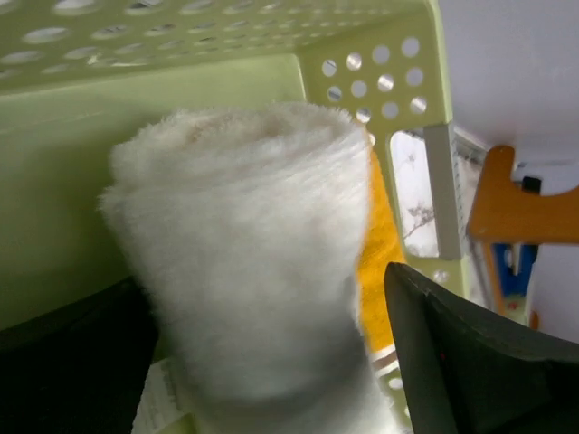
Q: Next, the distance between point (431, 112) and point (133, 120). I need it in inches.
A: Approx. 6 inches
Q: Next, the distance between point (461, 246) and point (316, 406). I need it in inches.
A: Approx. 6 inches
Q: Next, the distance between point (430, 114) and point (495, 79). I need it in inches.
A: Approx. 9 inches
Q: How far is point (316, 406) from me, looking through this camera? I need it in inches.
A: Approx. 5 inches
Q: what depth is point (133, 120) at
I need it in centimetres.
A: Approx. 15 centimetres
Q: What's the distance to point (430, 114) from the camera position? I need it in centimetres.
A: Approx. 20 centimetres
